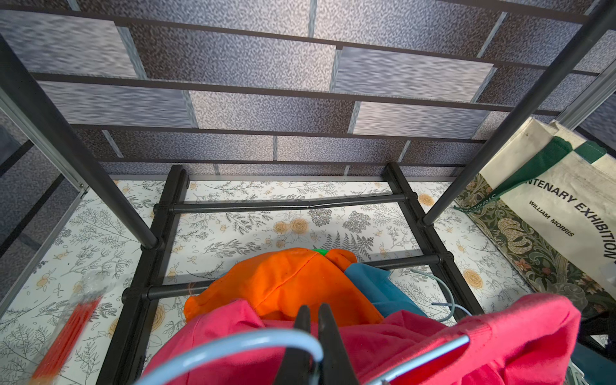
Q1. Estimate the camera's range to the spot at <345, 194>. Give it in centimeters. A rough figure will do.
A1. 56 centimeters

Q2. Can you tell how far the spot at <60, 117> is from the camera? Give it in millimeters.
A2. 212 millimeters

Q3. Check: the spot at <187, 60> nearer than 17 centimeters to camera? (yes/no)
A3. no

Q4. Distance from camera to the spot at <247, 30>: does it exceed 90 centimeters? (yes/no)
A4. no

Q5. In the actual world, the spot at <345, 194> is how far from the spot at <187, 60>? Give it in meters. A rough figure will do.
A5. 0.42 meters

